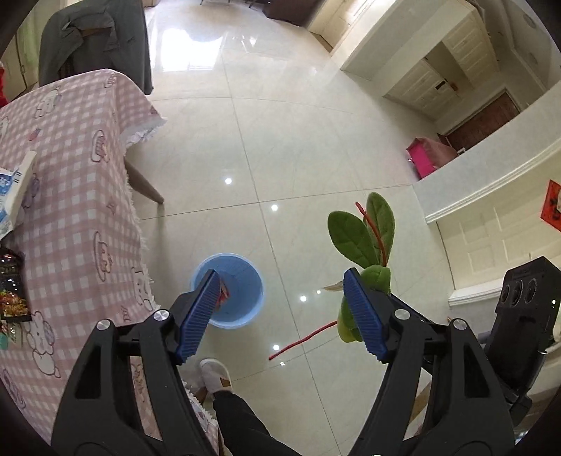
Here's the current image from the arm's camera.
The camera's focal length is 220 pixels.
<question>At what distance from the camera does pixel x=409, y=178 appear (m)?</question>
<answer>1.846</answer>
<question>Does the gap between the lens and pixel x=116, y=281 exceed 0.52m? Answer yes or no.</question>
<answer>no</answer>
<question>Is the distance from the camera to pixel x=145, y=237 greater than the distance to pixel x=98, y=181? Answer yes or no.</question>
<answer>yes</answer>
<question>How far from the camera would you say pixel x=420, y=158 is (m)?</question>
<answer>1.804</answer>
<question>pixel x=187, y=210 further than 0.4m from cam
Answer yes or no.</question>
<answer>yes</answer>
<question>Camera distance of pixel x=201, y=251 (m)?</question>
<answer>0.899</answer>
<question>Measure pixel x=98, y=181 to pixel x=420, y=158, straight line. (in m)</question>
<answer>2.354</answer>
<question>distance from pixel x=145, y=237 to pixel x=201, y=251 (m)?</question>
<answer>0.269</answer>
